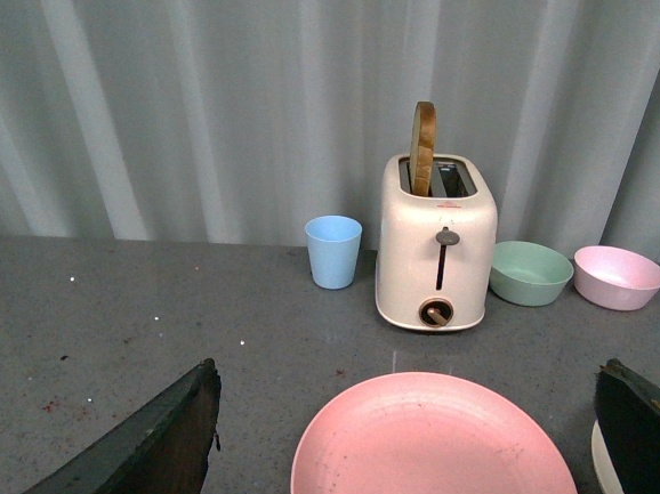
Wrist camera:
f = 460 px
**Question:** Can you tell me if the toaster at (x=437, y=236) is too wide for a gripper that opens to 70mm? Answer yes or no.
**Answer:** Yes.

**Question:** Starting at the toaster at (x=437, y=236) in the picture, would you move down or up to reach the pink plate at (x=417, y=459)?
**Answer:** down

